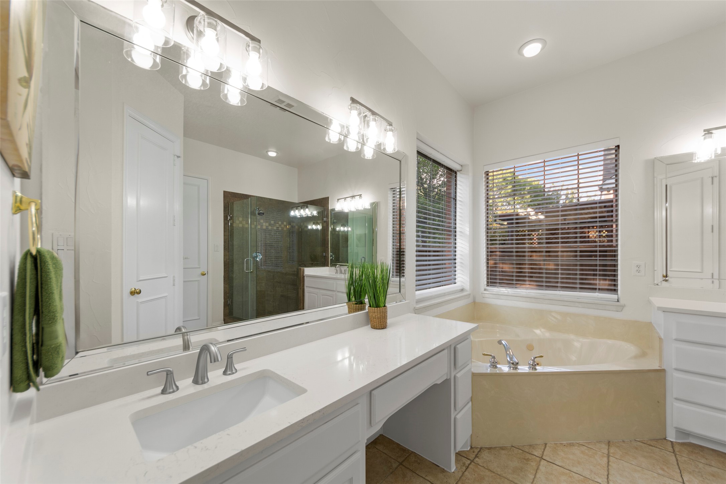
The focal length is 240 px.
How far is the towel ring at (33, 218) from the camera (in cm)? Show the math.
Edges: (33, 198), (32, 254)
Real size ≈ 13.6 cm
Apparent size = √((33 - 32)² + (254 - 198)²) = 56 px
Depth = focal length × real size / apparent size = 240 × 13.6 / 56 = 58.3 cm
